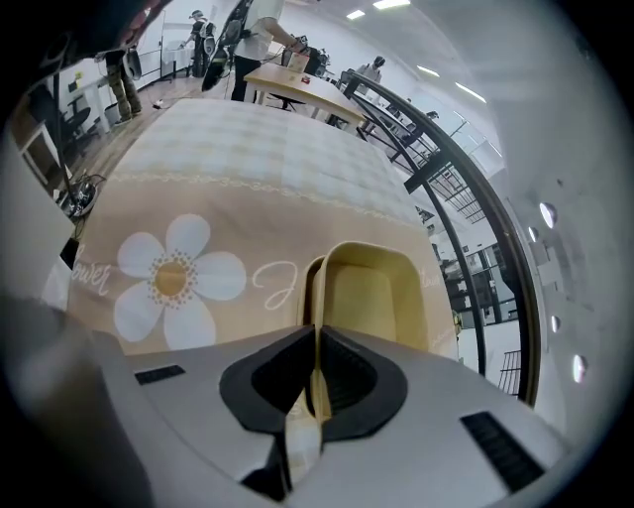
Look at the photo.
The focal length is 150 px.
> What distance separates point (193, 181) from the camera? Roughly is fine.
18 cm.
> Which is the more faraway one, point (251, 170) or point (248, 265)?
Point (251, 170).
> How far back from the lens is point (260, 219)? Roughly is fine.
20 cm.
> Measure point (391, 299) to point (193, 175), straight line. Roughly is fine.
33 cm.
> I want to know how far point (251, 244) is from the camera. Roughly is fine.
18 cm.
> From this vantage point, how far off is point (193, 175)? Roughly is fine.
18 cm.
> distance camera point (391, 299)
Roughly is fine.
15 cm.
